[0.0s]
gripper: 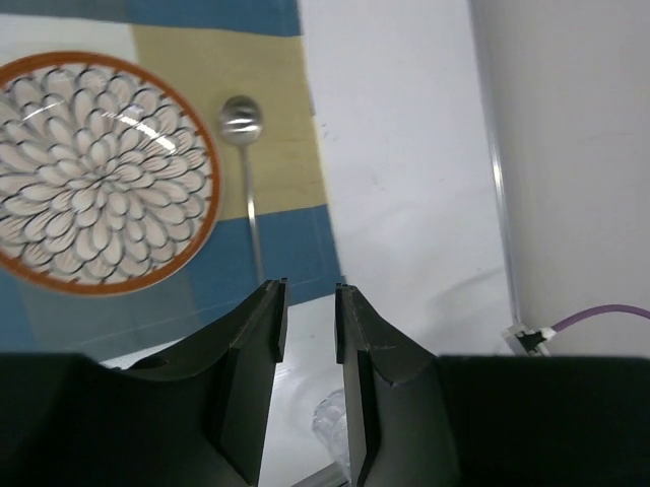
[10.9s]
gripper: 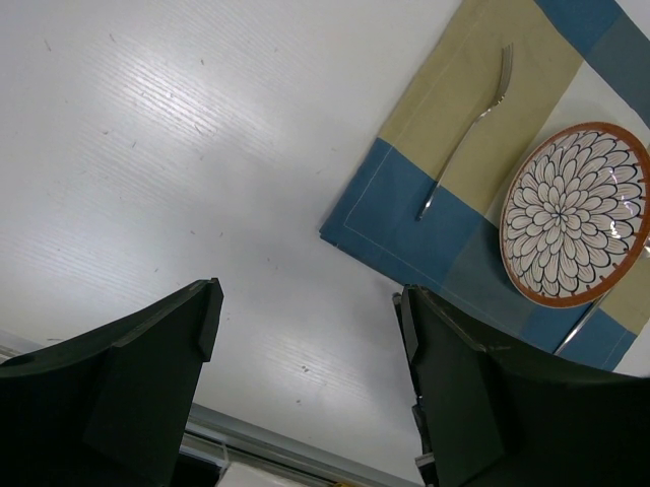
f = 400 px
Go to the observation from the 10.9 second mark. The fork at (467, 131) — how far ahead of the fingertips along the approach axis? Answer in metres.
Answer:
0.27 metres
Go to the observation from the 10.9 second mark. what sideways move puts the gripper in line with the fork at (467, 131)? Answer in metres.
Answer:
Right 0.15 metres
